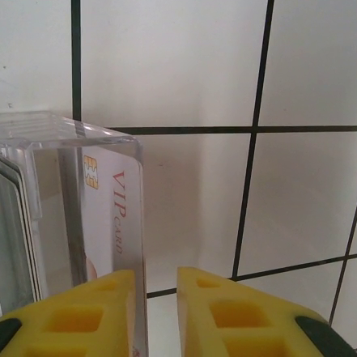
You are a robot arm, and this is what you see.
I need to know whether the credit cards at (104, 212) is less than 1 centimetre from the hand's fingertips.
no
